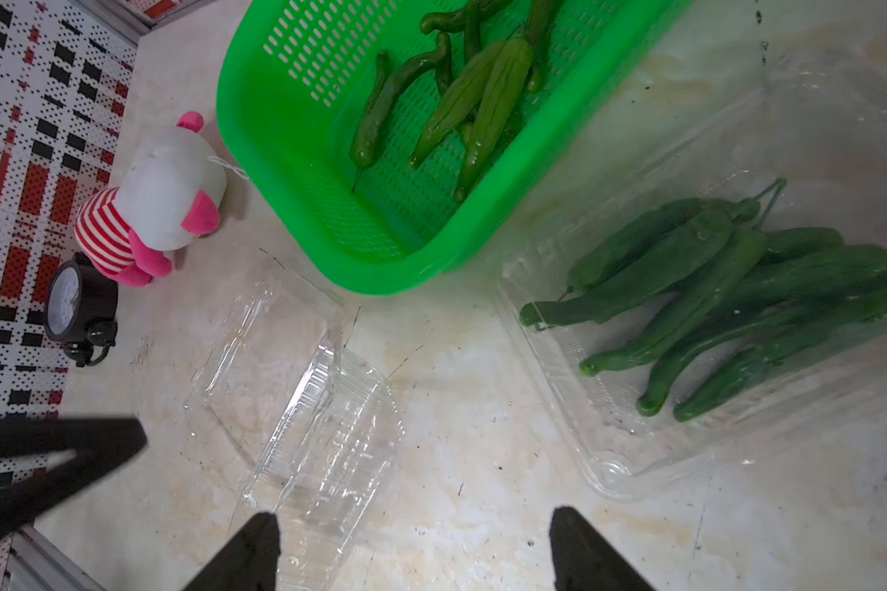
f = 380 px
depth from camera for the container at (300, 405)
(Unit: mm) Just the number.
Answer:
341
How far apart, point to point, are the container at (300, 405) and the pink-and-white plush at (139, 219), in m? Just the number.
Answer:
0.248
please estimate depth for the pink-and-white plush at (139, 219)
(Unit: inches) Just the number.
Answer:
15.0
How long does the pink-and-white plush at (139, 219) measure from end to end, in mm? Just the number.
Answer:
187
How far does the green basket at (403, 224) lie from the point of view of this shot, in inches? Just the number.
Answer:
12.4
